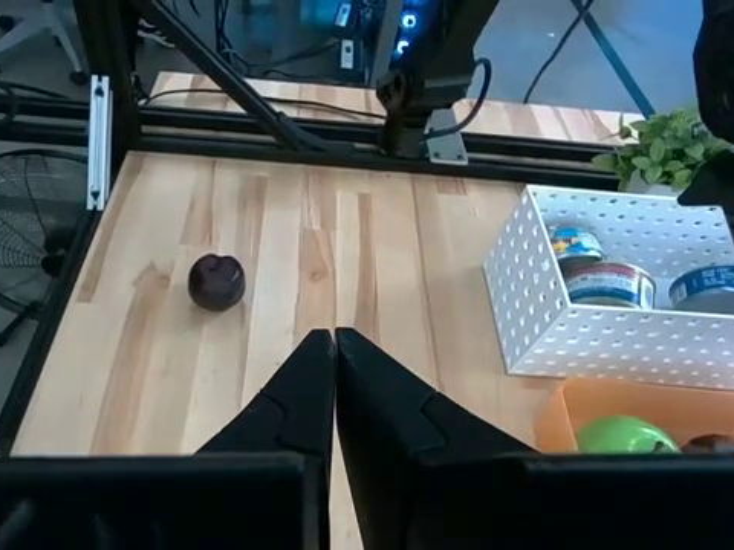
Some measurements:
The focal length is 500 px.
Give your best guess for how wide the dark round fruit located at 216,277 is.
(A) 5.3cm (B) 3.2cm (C) 8.9cm (D) 14.9cm
A
If you stretched a string from the dark round fruit located at 216,277 straight to the green apple located at 613,434, how long would it be?
(A) 92.5cm (B) 57.6cm (C) 35.9cm (D) 22.4cm
C
How much distance separates the camera from the white basket located at 661,346?
(A) 181.2cm (B) 372.3cm (C) 88.2cm (D) 43.0cm
D
Between the dark round fruit located at 216,277 and the green apple located at 613,434, which is nearer the lens?
(A) the green apple (B) the dark round fruit
A
